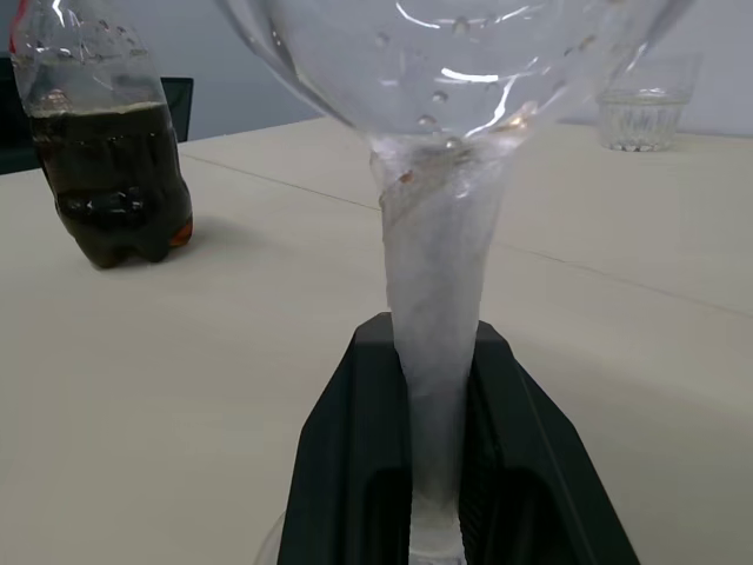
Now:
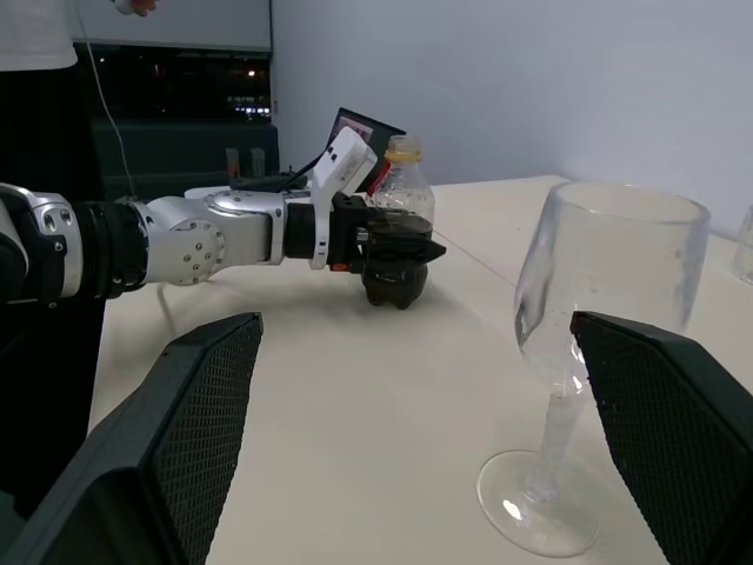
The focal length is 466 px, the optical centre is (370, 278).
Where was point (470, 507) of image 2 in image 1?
out of view
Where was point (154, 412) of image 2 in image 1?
on the gripper
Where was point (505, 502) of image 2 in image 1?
out of view
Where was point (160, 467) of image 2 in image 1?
on the gripper
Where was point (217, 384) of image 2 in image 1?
on the gripper
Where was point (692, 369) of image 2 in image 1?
on the gripper
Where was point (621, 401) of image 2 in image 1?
on the gripper
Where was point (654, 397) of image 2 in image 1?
on the gripper
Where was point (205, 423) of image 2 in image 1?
on the gripper
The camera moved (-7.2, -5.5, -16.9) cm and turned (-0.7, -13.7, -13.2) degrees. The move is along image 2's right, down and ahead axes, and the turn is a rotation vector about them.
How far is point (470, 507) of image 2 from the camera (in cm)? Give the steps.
Same point in image 1: out of view, so can't triangulate
Estimated depth ~ 28.3 cm
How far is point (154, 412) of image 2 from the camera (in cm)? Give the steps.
Same point in image 1: it moves with the camera, so can't triangulate
Estimated depth ~ 6.1 cm
